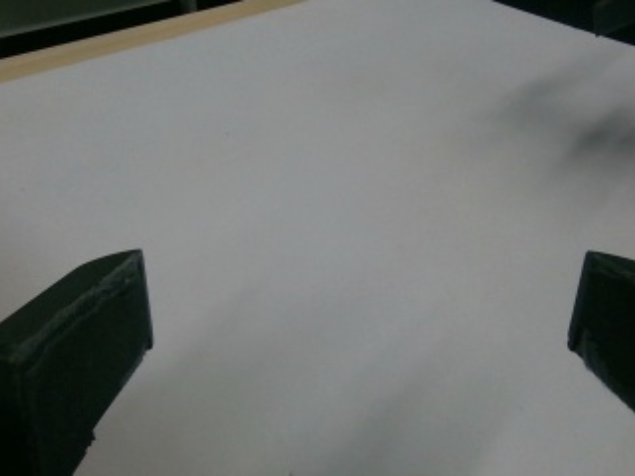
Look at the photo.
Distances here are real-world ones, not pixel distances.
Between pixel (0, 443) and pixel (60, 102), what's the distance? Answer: 352 mm.
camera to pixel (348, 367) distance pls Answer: 199 mm.
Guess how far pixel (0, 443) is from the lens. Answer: 54 mm.
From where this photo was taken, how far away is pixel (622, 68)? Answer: 446 mm.
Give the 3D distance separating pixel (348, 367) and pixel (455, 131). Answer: 227 mm.
